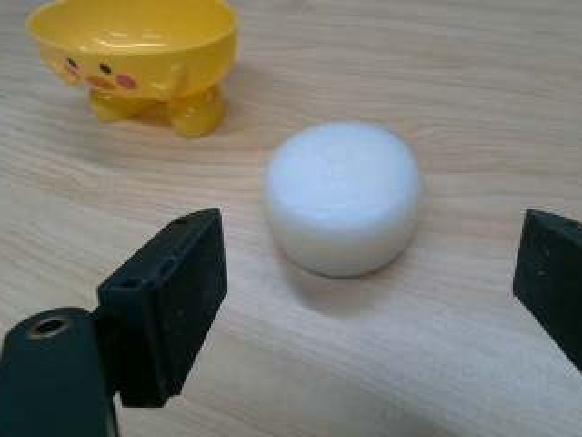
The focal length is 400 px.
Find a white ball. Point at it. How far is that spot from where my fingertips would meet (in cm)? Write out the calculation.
Where the fingertips would meet: at (368, 241), depth: about 11.2 cm
White ball: at (342, 186), depth: about 14.9 cm
Forward = object depth - fingertip depth = 14.9 - 11.2 = 3.7 cm
Right of the fingertips: about -0.7 cm
Down from the fingertips: about -1.8 cm
Total distance = sqrt(forward^2 + right^2 + down^2) = sqrt(3.7^2 + (-0.7)^2 + (-1.8)^2) = 4.2 cm
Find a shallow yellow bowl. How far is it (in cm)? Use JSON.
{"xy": [135, 31], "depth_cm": 24.7}
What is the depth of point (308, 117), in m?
0.240
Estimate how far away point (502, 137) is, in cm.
22.0
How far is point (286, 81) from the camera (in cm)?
26.7
